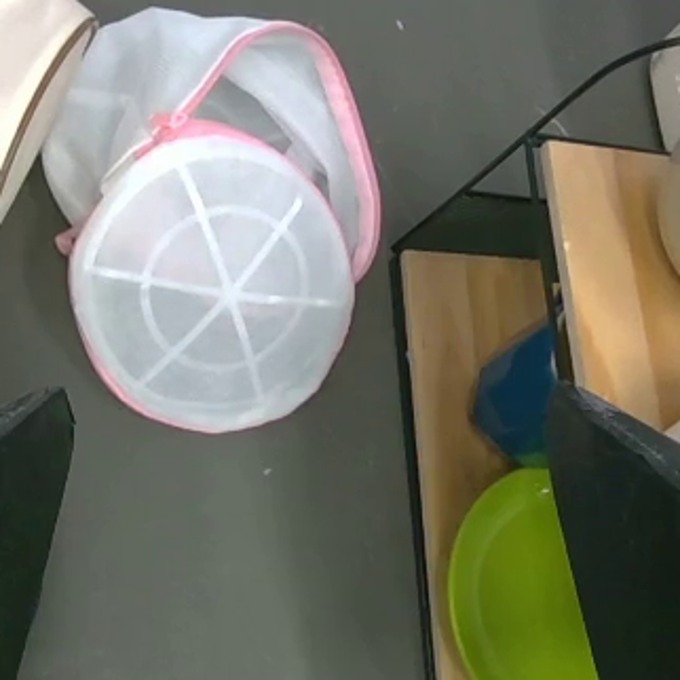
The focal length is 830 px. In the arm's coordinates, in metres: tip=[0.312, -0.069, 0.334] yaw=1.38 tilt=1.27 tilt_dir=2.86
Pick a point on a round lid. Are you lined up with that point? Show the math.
Round lid: pixel (210, 258)
Spot straight below the gripper: (132, 557)
Gap right in the picture: about 0.021 m
Gap up in the picture: about 0.141 m
Picture right, in the arm's axes = (cos(yaw), sin(yaw)) = (cos(1.38), sin(1.38)) = (0.190, 0.982)
Picture up, in the arm's axes = (-sin(yaw), cos(yaw)) = (-0.982, 0.190)
Move = gap right * picture right + gap up * picture up = 0.021 * (0.190, 0.982) + 0.141 * (-0.982, 0.190) = (-0.134, 0.047) m
New position = tip + move = (0.312, -0.069) + (-0.134, 0.047) = (0.178, -0.022) m
Length of the move = sqrt((-0.134)^2 + 0.047^2) = 0.142 m
Lined up (within 0.02 m)? 0.142 >= 0.02, so no
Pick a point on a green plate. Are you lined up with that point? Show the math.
Green plate: pixel (520, 632)
Spot straight below the gripper: (132, 557)
Gap right in the picture: about 0.214 m
Gap up in the picture: about -0.035 m
Picture right, in the arm's axes = (cos(yaw), sin(yaw)) = (cos(1.38), sin(1.38)) = (0.190, 0.982)
Picture up, in the arm's axes = (-sin(yaw), cos(yaw)) = (-0.982, 0.190)
Move = gap right * picture right + gap up * picture up = 0.214 * (0.190, 0.982) + (-0.035) * (-0.982, 0.190) = (0.075, 0.203) m
New position = tip + move = (0.312, -0.069) + (0.075, 0.203) = (0.387, 0.134) m
Length of the move = sqrt(0.075^2 + 0.203^2) = 0.216 m
Lined up (within 0.02 m)? 0.216 >= 0.02, so no
